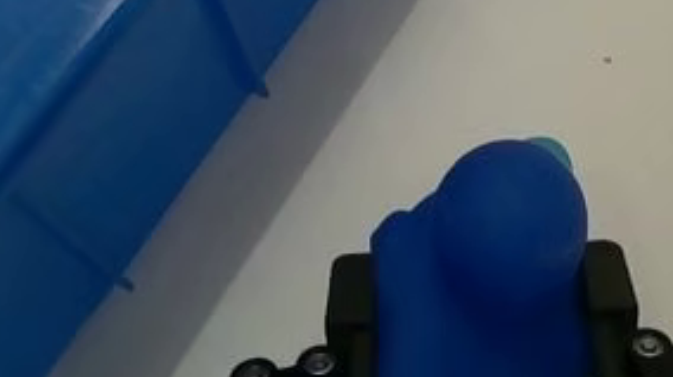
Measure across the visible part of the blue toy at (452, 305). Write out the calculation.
Real size ≈ 3.6 cm
Opposite edges: (378, 307), (580, 304)
Size in the image = sqrt((580 - 378)^2 + (307 - 304)^2) = 202 px
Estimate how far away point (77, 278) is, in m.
0.167
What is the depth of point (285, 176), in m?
0.196
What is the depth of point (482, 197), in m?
0.154
